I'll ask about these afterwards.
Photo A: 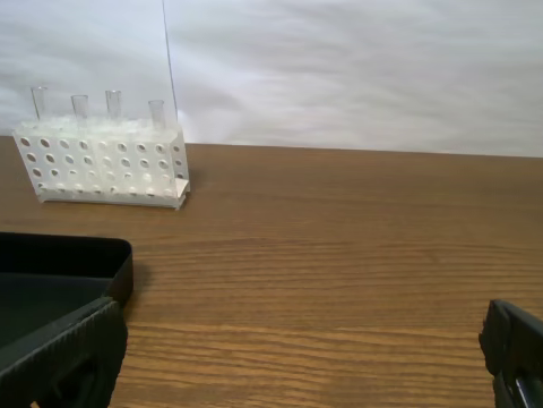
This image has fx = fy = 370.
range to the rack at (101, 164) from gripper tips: 15.6 in
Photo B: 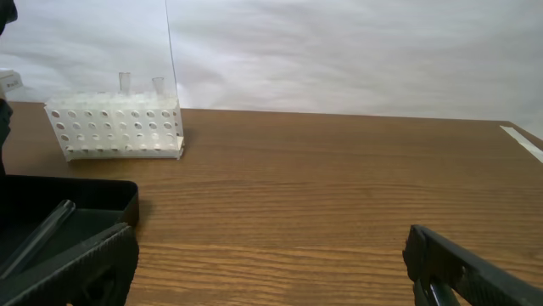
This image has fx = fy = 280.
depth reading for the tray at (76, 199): 13.4 in
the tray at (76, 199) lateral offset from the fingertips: 9.5 in left
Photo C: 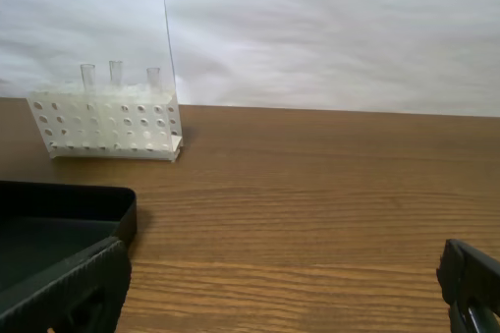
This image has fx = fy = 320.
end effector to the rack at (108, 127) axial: 12.2 in
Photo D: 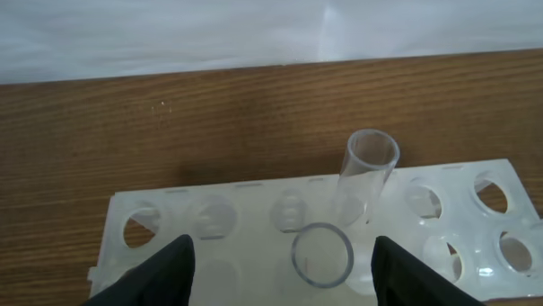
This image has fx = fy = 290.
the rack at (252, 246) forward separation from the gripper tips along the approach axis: 0.5 in
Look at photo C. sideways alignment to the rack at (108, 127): 9.2 in left
